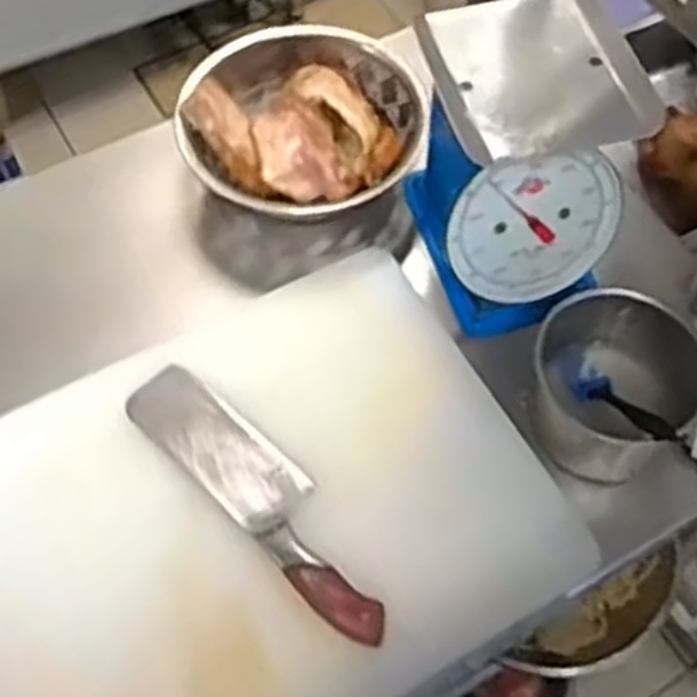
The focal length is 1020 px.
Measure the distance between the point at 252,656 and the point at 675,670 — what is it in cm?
97.6

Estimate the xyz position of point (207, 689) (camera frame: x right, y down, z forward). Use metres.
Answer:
(-0.098, 0.237, 0.748)

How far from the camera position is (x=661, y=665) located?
152.5 centimetres

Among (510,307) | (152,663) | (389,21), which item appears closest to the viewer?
(152,663)

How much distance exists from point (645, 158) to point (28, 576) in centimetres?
90.2

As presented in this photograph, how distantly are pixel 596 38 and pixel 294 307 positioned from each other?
354 millimetres

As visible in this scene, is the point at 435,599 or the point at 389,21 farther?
the point at 389,21

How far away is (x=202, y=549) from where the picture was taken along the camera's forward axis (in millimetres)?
788

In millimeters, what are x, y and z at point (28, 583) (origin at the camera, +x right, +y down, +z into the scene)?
(-232, 170, 777)

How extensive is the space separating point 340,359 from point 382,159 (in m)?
0.20

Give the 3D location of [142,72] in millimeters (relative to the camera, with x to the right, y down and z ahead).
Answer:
(-451, -605, 2203)

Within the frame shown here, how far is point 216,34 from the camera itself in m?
2.20

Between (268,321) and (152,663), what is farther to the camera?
(268,321)

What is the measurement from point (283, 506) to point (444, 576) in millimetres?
133

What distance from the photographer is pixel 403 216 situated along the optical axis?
0.98 metres

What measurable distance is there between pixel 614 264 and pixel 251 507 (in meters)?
0.39

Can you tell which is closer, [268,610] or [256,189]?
[268,610]

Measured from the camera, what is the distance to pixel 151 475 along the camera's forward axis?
2.677 feet

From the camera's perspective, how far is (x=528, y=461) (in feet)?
2.70

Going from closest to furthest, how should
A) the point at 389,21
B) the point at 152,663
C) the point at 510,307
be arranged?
the point at 152,663 < the point at 510,307 < the point at 389,21

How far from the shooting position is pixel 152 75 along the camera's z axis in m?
2.21

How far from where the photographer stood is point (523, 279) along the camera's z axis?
2.905 ft

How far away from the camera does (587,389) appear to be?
85.9 cm
